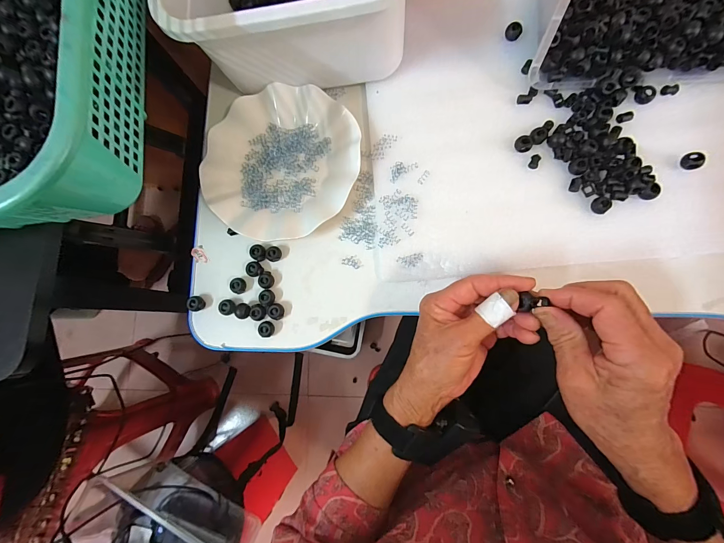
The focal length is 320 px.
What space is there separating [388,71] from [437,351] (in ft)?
1.048

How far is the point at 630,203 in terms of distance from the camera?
0.329m

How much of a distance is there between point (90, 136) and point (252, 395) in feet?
3.154

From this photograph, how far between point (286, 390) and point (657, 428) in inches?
37.07

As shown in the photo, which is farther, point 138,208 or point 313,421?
point 138,208

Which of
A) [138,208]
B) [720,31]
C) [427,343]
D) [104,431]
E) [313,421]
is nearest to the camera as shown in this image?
[427,343]

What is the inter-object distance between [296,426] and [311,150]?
2.868ft

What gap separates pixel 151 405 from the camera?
0.781 m

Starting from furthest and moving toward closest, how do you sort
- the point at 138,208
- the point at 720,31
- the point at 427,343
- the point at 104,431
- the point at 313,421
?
the point at 138,208, the point at 313,421, the point at 104,431, the point at 720,31, the point at 427,343

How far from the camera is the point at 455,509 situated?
0.292 meters

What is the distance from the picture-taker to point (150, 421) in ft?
2.579

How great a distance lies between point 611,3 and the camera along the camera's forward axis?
32.4 cm

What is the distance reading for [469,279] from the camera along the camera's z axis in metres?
0.273

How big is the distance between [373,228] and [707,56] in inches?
15.24

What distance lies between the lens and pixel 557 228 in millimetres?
335

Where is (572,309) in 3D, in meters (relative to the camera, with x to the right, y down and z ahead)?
(0.157, 0.029, 0.236)

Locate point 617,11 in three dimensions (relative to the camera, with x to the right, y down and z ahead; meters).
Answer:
(0.263, -0.268, 0.326)

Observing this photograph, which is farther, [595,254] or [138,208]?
[138,208]

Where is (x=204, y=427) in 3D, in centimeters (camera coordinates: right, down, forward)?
(-48.9, 48.5, 98.2)

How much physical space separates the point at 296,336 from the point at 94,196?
8.51 inches

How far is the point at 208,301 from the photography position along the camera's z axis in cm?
37.2

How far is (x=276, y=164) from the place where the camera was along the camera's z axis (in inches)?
14.88
